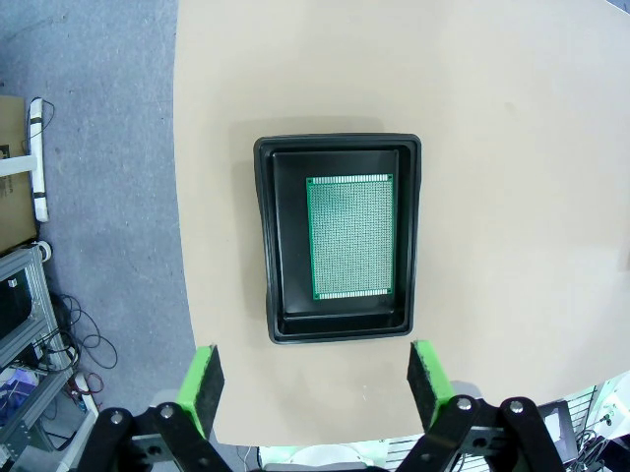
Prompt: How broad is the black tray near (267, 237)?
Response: Maybe 13.1 cm.

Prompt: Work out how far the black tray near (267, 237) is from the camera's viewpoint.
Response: Around 29.3 cm.

